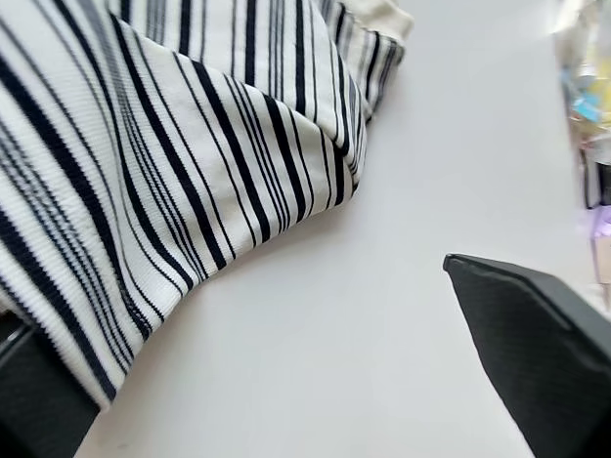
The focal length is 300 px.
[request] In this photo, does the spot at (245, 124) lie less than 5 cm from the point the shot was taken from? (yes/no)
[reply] No
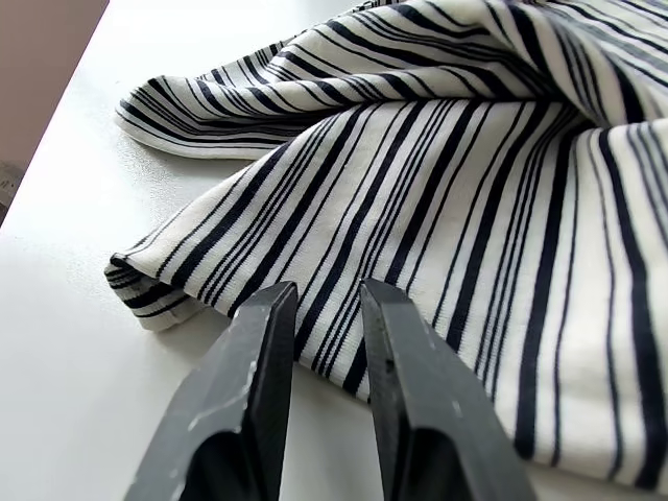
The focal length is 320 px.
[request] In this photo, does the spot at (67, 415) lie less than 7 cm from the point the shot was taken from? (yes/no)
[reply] No
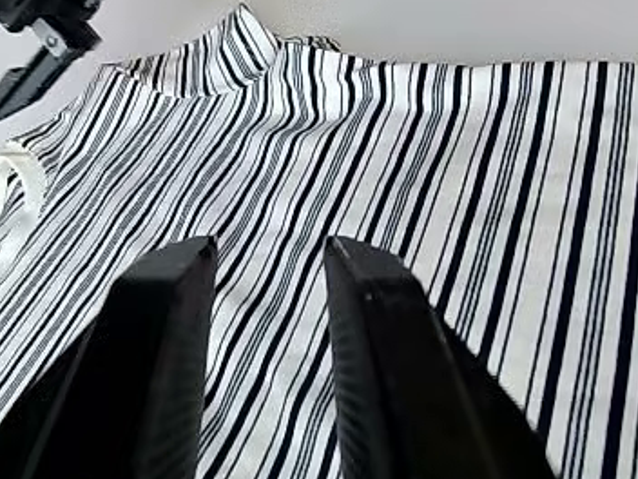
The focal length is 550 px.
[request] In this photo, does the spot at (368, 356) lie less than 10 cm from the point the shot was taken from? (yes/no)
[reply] Yes
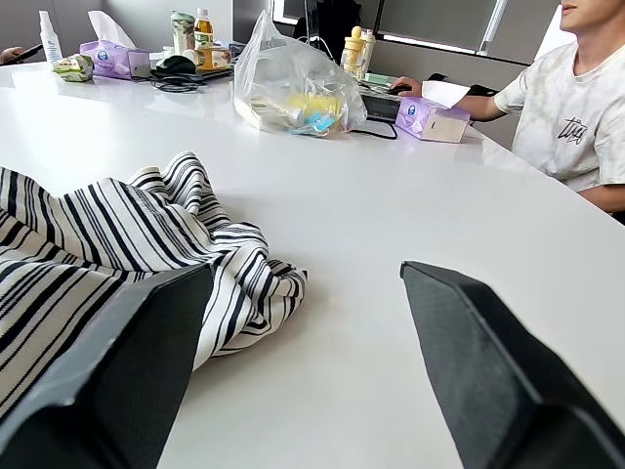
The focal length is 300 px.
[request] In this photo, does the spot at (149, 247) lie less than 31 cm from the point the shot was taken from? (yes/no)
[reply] Yes
